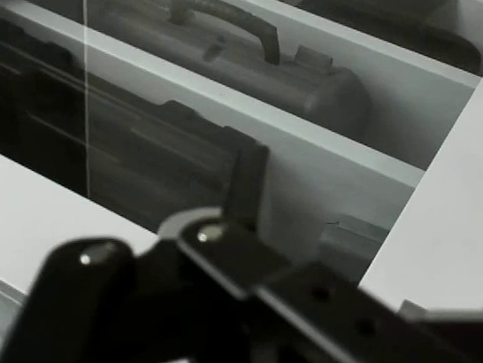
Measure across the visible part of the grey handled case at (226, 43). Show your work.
Actual span ≈ 32.4 cm
Endpoints: (127, 1), (370, 106)
Apparent span = √((370 − 127)² + (106 − 1)²) = 265 px
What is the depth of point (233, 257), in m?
0.109
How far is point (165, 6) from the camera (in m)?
0.769
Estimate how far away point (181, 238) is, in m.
0.114
